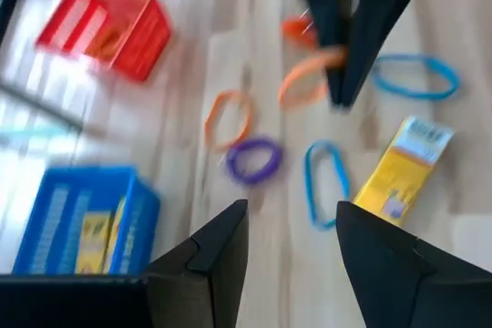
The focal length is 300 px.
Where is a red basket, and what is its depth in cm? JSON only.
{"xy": [111, 33], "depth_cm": 40.3}
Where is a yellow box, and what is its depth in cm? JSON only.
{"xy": [386, 195], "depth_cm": 22.5}
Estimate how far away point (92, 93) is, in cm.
39.0
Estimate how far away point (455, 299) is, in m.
0.049
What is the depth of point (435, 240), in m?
0.217
